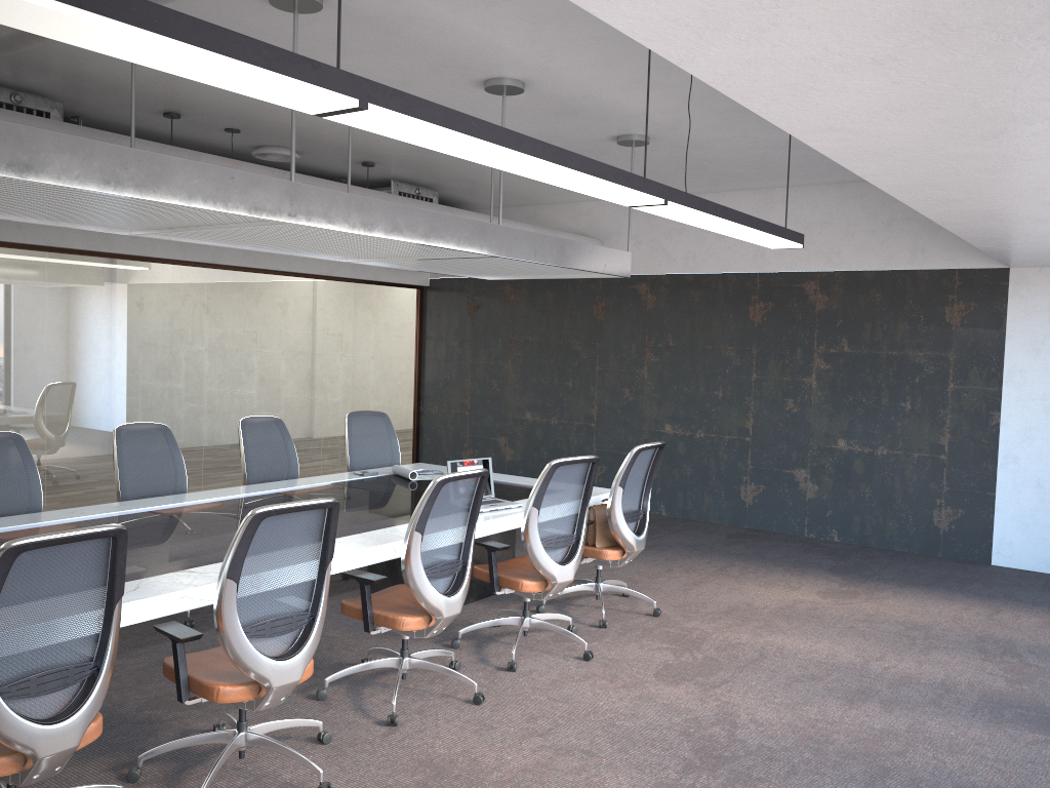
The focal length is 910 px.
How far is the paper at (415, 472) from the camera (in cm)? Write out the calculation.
Endpoints: (393, 473), (443, 470)
Actual span ≈ 37.4 cm
Span in pixels = √((443 − 393)² + (473 − 470)²) = 50 px
Depth = focal length × actual span / span in pixels = 910 × 37.4 / 50 = 680.7 cm
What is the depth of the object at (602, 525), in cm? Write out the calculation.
Endpoints: (604, 501), (604, 548)
Actual span ≈ 30.6 cm
Span in pixels = 548 − 501 = 47 px
Depth = focal length × actual span / span in pixels = 910 × 30.6 / 47 = 592.5 cm
